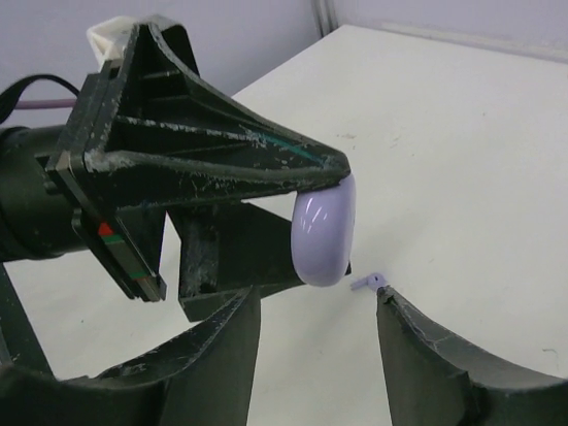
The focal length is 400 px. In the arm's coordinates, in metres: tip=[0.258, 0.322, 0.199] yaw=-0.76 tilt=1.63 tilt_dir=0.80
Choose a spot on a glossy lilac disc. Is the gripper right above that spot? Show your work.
Glossy lilac disc: pixel (325, 214)
Spot straight below the gripper: (318, 294)
Error right in the picture ≈ 0.009 m
Error up in the picture ≈ 0.013 m
Picture right, in the arm's axes = (cos(yaw), sin(yaw)) = (cos(-0.76), sin(-0.76)) = (0.725, -0.689)
Picture up, in the arm's axes = (-sin(yaw), cos(yaw)) = (0.689, 0.725)
Move = error right × picture right + error up × picture up = 0.009 × (0.725, -0.689) + 0.013 × (0.689, 0.725) = (0.015, 0.003) m
Goal = tip + move = (0.258, 0.322) + (0.015, 0.003) = (0.273, 0.325) m
Distance to move = √(0.015² + 0.003²) = 0.015 m
Lined up (within 0.02 m)? 0.015 < 0.02, so yes
